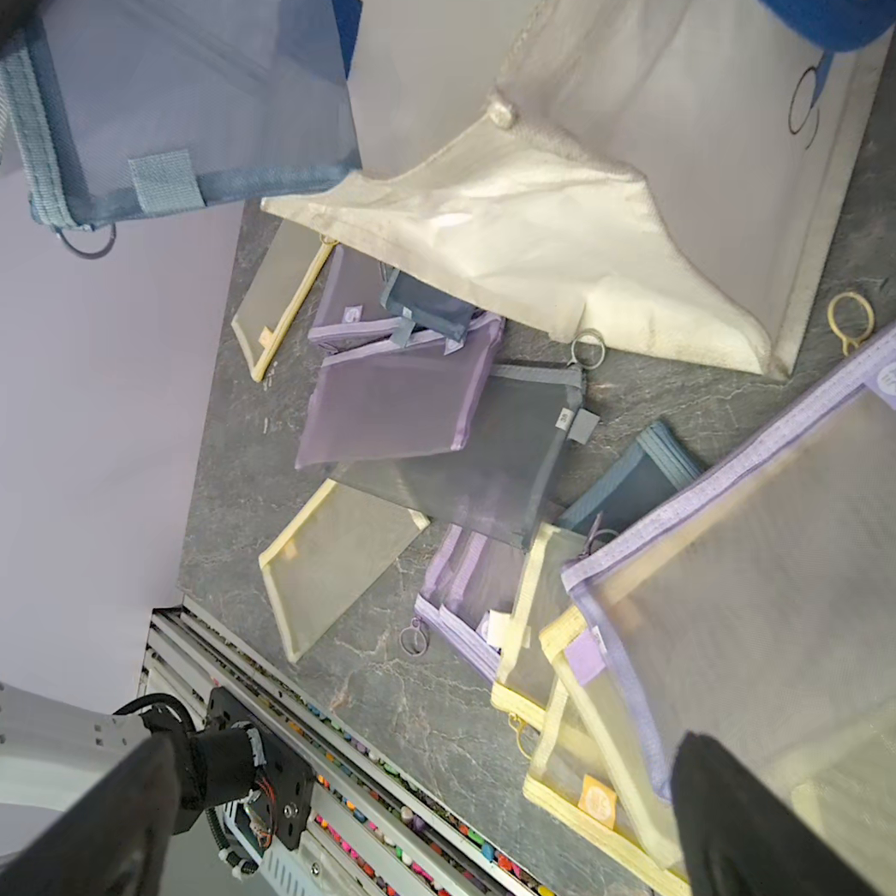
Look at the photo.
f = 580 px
[request] From the camera's view, does the gripper sit left or right of the orange tag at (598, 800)?
[reply] left
[request] In the camera frame, which vertical direction should the end effector take to move away from the orange tag: up or down?
[reply] up
